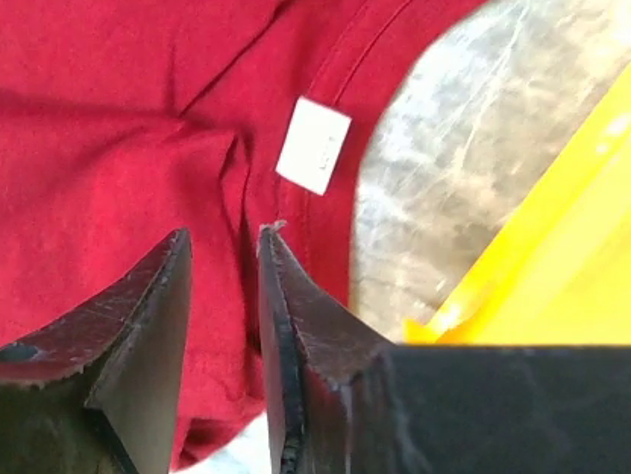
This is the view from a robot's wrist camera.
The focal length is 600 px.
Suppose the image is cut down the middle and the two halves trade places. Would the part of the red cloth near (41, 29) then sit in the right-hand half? yes
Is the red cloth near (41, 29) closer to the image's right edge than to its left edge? no
